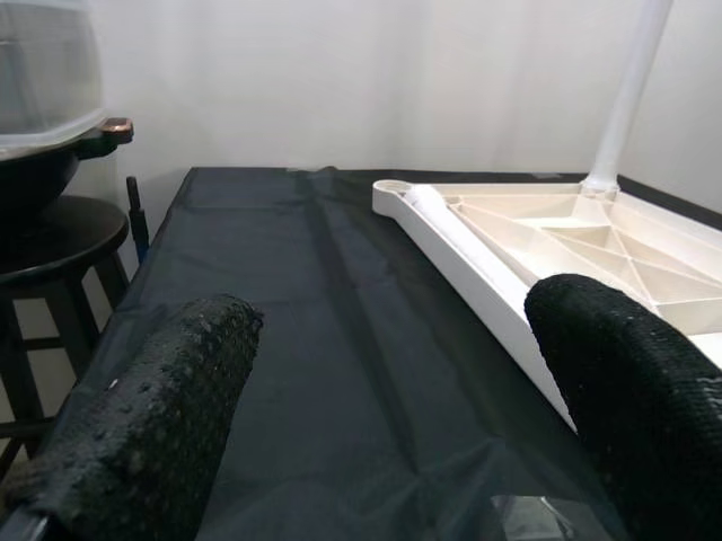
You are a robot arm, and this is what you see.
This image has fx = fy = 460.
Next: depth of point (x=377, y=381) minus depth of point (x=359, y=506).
78 millimetres.
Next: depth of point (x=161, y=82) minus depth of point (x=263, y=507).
451 millimetres.
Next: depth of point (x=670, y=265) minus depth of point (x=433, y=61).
-285 millimetres.
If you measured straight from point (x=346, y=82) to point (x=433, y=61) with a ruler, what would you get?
148 millimetres.
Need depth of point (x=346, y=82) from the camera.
733 millimetres.
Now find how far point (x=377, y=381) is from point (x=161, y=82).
590 millimetres.
